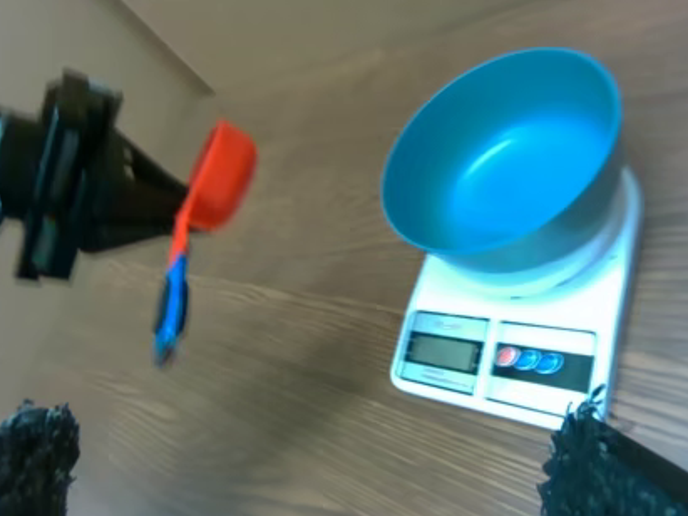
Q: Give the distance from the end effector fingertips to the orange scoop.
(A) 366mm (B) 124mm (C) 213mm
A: C
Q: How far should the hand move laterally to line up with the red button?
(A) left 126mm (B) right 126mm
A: B
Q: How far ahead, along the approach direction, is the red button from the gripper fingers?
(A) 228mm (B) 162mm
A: A
